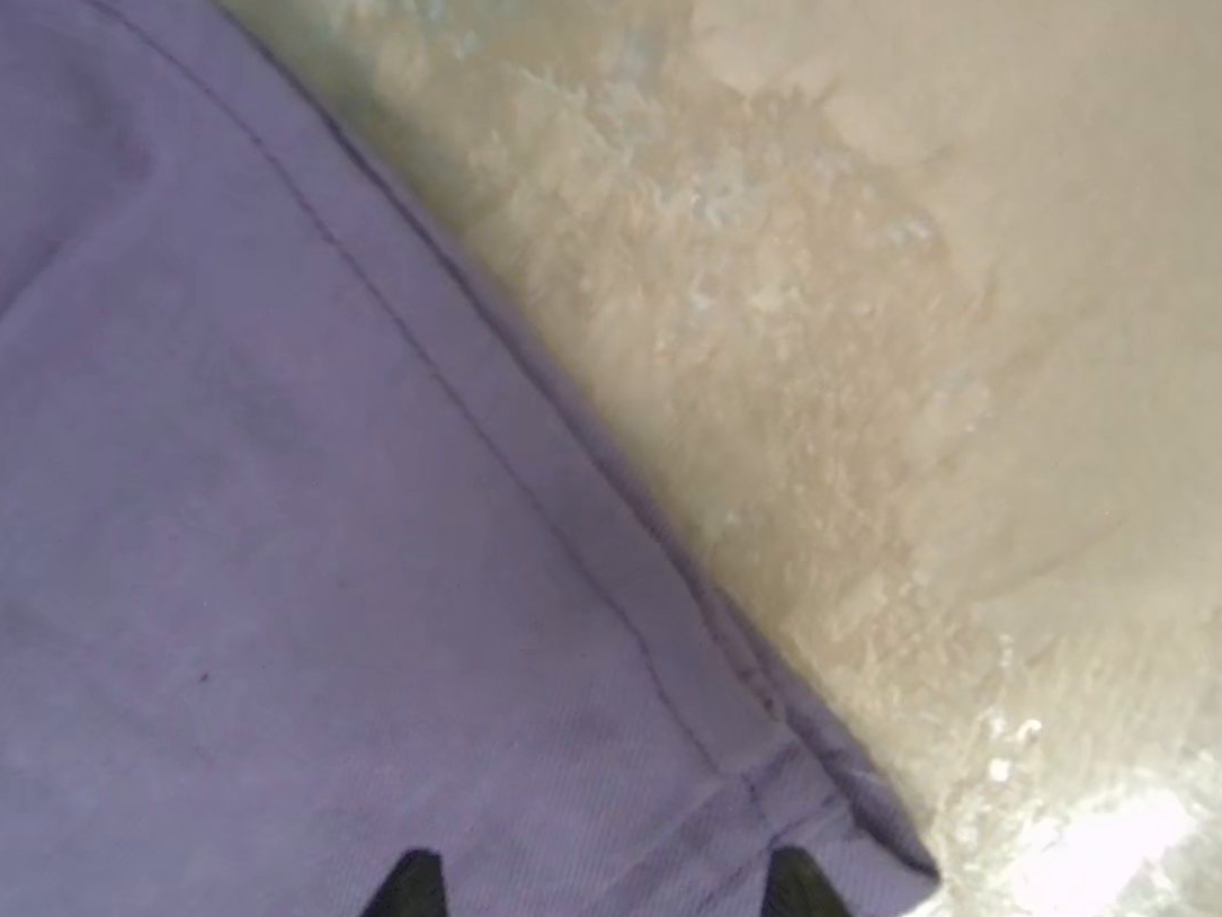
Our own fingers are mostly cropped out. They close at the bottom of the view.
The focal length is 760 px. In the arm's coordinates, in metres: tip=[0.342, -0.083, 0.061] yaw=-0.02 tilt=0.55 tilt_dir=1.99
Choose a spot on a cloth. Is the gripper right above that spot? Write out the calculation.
Cloth: at (155, 576)
Spot straight below the gripper: (668, 784)
Gap right in the image ≈ -0.099 m
Gap up in the image ≈ 0.032 m
Image right, in the arm's axes = (cos(yaw), sin(yaw)) = (cos(-0.02), sin(-0.02)) = (1.000, -0.020)
Image up, in the arm's axes = (-sin(yaw), cos(yaw)) = (0.020, 1.000)
Move = gap right × image right + gap up × image up = -0.099 × (1.000, -0.020) + 0.032 × (0.020, 1.000) = (-0.098, 0.034) m
Goal = tip + move = (0.342, -0.083) + (-0.098, 0.034) = (0.244, -0.049) m
Length of the move = √((-0.098)² + 0.034²) = 0.104 m
Lined up (within 0.02 m)? 0.104 ≥ 0.02, so no
